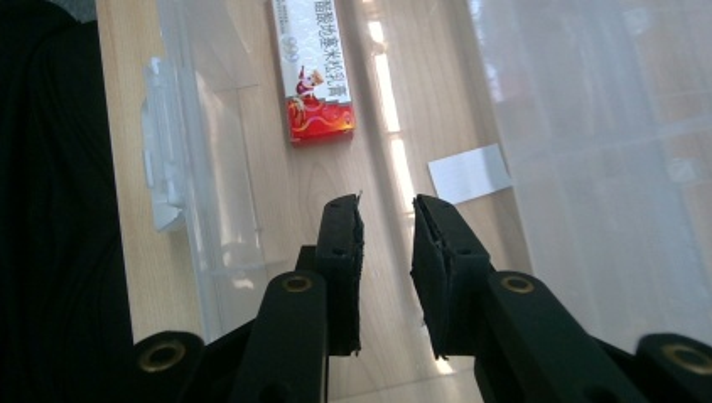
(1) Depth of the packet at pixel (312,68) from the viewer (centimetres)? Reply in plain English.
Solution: The packet at pixel (312,68) lies at roughly 22.8 centimetres from the camera.
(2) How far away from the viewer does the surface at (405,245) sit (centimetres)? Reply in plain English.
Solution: From the viewpoint of this photo, the surface at (405,245) is 24.4 centimetres away.
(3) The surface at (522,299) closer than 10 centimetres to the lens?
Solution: yes
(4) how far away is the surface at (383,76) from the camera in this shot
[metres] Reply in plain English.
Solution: Looking through the camera, the surface at (383,76) is about 0.258 metres away.
